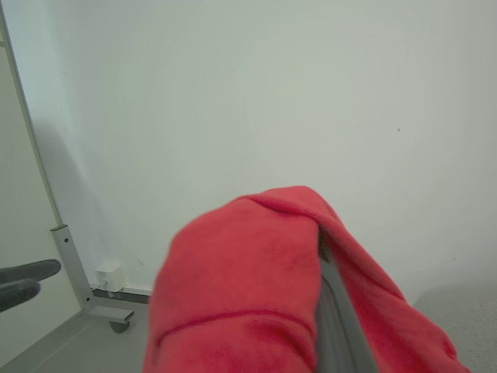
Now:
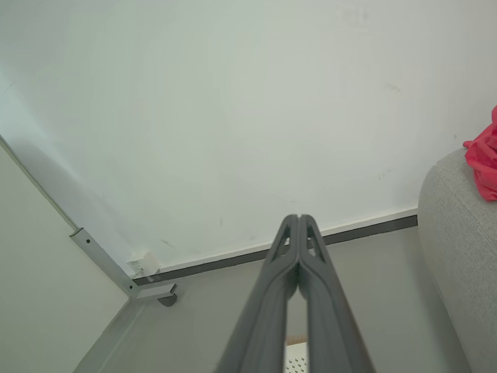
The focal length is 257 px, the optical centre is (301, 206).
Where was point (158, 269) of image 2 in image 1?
[122, 287]
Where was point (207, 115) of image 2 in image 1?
[229, 164]
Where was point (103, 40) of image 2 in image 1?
[161, 71]
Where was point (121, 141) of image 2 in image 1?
[139, 158]
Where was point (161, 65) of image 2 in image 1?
[204, 109]
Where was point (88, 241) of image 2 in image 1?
[66, 240]
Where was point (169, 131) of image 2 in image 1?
[188, 165]
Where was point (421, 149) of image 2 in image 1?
[418, 259]
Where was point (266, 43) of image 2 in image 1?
[304, 124]
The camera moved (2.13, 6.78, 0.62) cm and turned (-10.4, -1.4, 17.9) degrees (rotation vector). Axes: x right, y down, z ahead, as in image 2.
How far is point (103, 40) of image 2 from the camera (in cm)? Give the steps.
In image 1: (161, 71)
Lens distortion: too large to triangulate
Estimated depth ~ 61.6 cm
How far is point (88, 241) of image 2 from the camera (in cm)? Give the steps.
In image 1: (66, 240)
Lens distortion: too large to triangulate
Estimated depth ~ 81.3 cm
